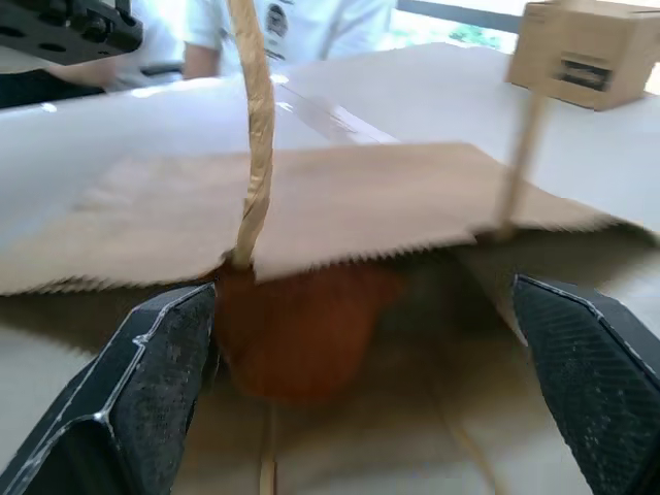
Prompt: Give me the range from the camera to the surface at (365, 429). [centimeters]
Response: roughly 16.3 cm

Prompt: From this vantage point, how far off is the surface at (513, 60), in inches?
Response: roughly 20.7 in

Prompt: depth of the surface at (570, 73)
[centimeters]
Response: roughly 47.1 cm

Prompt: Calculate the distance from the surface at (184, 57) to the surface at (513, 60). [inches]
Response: roughly 25.8 in

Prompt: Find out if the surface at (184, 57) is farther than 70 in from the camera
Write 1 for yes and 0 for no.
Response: 0

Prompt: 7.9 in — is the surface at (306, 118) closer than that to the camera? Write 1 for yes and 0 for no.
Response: 0

